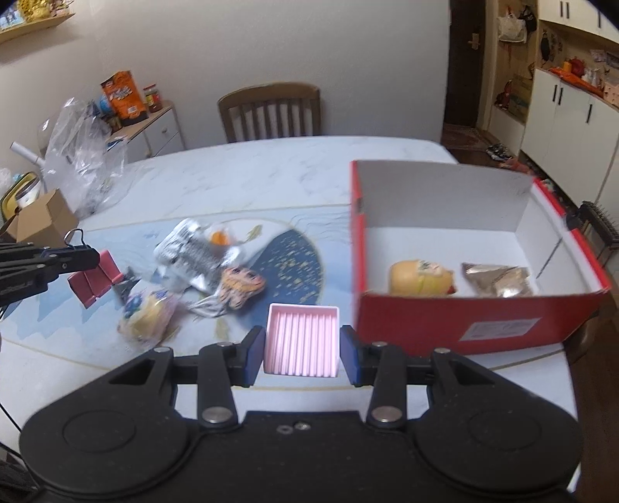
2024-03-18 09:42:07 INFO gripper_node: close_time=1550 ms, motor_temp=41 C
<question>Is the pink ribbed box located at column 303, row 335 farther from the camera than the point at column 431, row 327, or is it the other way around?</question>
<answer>the point at column 431, row 327</answer>
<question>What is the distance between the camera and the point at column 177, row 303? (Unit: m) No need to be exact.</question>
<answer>0.32 m</answer>
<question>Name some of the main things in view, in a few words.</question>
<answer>Table, red and white box, packets, wooden chair, plastic bag, gripper</answer>
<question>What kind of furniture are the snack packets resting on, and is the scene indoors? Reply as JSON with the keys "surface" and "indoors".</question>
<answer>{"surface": "table", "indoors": true}</answer>
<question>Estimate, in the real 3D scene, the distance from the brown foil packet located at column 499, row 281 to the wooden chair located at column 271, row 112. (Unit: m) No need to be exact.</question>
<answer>1.21 m</answer>
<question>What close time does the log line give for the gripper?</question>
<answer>The log gives a close time of 1550 ms.</answer>
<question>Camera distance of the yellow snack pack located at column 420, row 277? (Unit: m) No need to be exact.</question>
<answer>0.28 m</answer>
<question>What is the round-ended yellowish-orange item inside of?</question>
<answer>The yellowish-orange item is inside the open red and white box.</answer>
